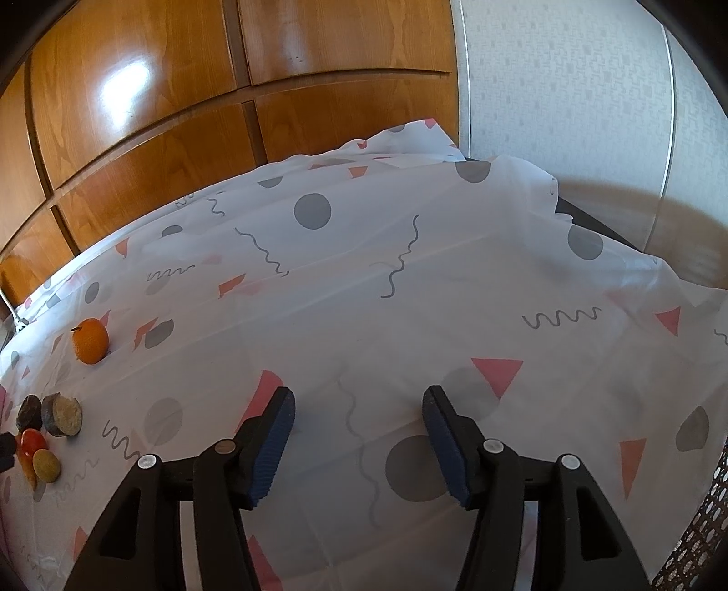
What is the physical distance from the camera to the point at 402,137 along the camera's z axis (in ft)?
1.044

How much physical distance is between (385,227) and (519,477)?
0.620 ft

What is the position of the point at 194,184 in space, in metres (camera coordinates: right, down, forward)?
(-0.252, -0.204, 0.345)

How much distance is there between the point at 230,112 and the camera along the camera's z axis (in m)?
0.297

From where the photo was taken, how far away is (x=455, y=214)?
197 millimetres

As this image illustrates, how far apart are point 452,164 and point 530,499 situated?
217 millimetres

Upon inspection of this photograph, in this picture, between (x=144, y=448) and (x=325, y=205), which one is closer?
(x=144, y=448)

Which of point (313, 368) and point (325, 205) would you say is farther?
point (325, 205)

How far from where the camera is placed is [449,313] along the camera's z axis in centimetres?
15.4

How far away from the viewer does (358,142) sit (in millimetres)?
352

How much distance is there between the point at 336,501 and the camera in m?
0.091

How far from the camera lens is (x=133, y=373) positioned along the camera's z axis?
0.476ft

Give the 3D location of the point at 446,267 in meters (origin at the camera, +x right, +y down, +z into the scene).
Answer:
(0.060, -0.033, 0.181)

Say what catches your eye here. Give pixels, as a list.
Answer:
- wooden cabinet (136, 114)

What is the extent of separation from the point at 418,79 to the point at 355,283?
1.465 ft

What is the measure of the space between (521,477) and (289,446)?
9.1 cm

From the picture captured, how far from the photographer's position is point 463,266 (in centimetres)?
18.0

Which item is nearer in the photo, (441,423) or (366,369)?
(441,423)
